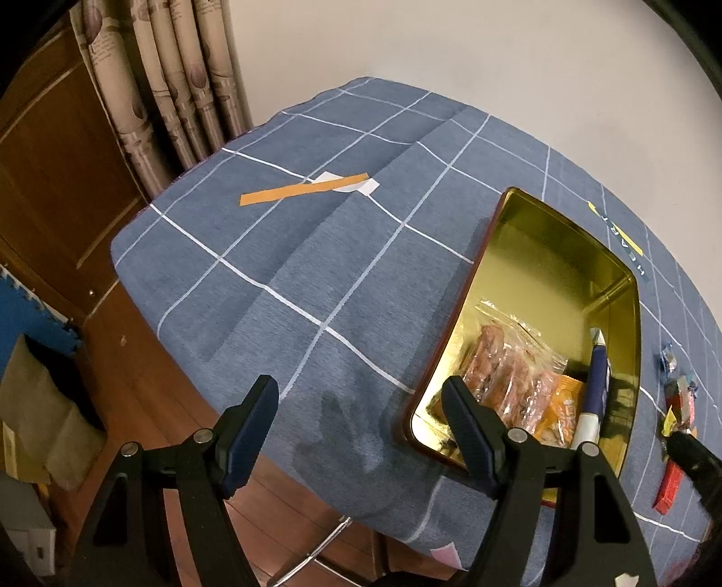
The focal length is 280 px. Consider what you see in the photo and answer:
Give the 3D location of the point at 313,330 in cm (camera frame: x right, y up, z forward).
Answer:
(-3.2, -1.6, 18.8)

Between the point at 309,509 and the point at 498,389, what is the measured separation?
0.63 metres

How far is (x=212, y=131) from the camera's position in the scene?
2.216 feet

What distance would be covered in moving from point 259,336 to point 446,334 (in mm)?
125

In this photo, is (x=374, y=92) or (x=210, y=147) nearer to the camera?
(x=374, y=92)

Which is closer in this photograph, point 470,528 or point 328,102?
point 470,528

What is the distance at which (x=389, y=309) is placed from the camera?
20.5cm

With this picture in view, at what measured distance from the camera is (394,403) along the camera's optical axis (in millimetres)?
177

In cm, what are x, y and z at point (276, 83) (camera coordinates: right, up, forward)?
(-24.1, 64.1, 58.1)

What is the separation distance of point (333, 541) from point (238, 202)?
2.403 ft

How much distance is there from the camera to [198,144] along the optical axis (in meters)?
0.67

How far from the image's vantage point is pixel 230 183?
0.891 ft

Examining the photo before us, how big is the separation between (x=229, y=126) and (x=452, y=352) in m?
0.98

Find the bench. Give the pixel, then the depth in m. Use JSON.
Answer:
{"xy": [316, 280], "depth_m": 0.205}

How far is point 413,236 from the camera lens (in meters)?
0.24

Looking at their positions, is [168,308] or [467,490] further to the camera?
[168,308]

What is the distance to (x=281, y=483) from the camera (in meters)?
0.57

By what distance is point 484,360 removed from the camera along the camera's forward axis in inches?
6.39
